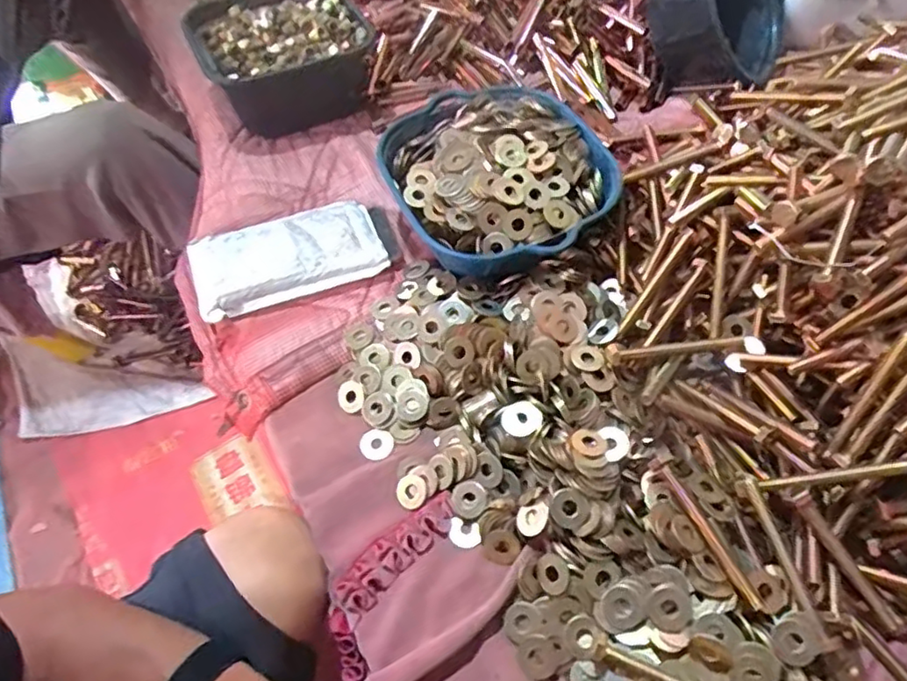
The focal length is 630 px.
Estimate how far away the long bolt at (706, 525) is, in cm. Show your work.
Endpoints: (655, 458), (762, 610)
Physical size ≈ 12.0 cm
Size in pixels = √((762 − 655)² + (610 − 458)²) = 186 px
Distance from the camera = focal length × physical size ÷ size in pixels = 630 × 12.0 ÷ 186 = 40.6 cm
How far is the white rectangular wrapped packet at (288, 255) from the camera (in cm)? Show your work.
Endpoints: (193, 286), (377, 231)
Physical size ≈ 17.0 cm
Size in pixels = √((377 − 193)² + (286 − 231)²) = 192 px
Distance from the camera = focal length × physical size ÷ size in pixels = 630 × 17.0 ÷ 192 = 55.8 cm
